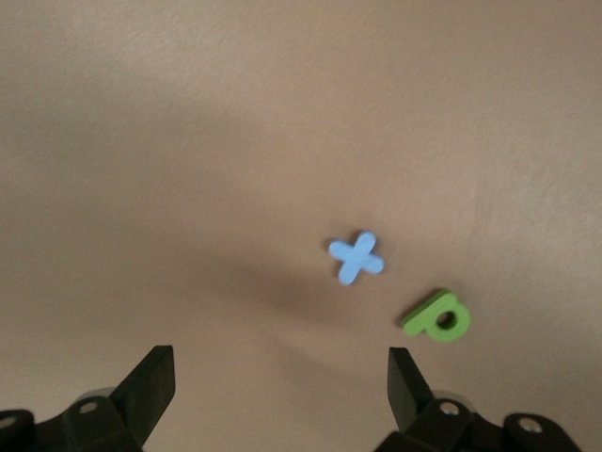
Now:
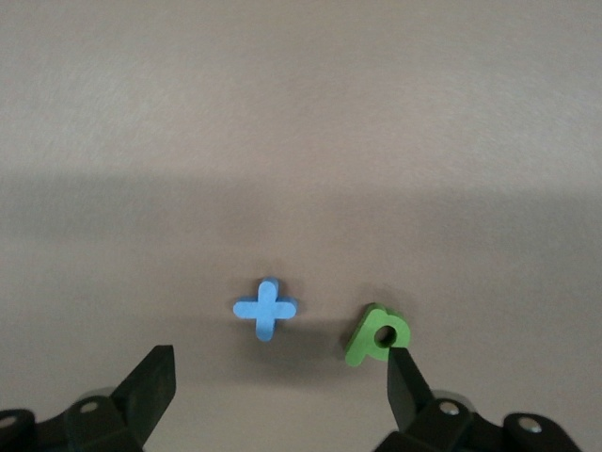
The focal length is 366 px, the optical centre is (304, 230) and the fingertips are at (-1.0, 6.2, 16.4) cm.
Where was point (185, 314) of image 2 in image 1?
[283, 235]
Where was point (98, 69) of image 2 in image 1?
out of view
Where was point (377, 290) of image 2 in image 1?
[454, 278]
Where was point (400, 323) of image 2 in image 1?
[464, 313]
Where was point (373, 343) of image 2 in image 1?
[434, 322]
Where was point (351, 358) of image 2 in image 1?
[409, 328]
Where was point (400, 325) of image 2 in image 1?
[463, 315]
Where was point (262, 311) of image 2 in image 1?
[353, 257]
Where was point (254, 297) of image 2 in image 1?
[351, 243]
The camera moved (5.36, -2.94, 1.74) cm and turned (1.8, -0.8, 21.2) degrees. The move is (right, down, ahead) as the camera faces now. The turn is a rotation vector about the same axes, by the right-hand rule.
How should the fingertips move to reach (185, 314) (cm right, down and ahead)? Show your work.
In image 1: (283, 235)
Lens distortion: small
Without the rotation = (283, 235) rotated by (-1.8, 0.8, -21.2) degrees = (293, 253)
Parallax in x = 293 - 185 = 108 px
Pixels from centre = 293 - 304 = -11 px
Depth = (focal length × move right - pixels from centre × move ahead) / parallax = (366 × 5.36 - (-11) × 1.74) / 108 = (1961.76 - (-19.14)) / 108 = 1980.9 / 108 = 18.3 cm
Right of the camera = (x - centre x) × depth / focal length = (185 - 304) × 18.3 / 366 = -6.0 cm
Down from the camera = (y - centre y) × depth / focal length = (314 - 230) × 18.3 / 366 = 4.2 cm
From the fingertips = (right, down, depth) - fingertips = (-6.0, 4.2, 18.3) - (-1.0, 6.2, 16.4) = (-5.0, -2.0, 1.9) cm
If I closed now, would that point be between the fingertips? no
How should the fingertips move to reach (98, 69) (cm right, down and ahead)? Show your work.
In image 1: out of view, so can't triangulate
Depth ≈ 16.5 cm
Right of the camera = (x - centre x) × depth / focal length = (98 - 304) × 16.5 / 366 = -9.3 cm
Down from the camera = (y - centre y) × depth / focal length = (69 - 230) × 16.5 / 366 = -7.3 cm
From the fingertips = (right, down, depth) - fingertips = (-9.3, -7.3, 16.5) - (-1.0, 6.2, 16.4) = (-8.3, -13.5, 0.1) cm
If I closed now, would that point be between the fingertips? no
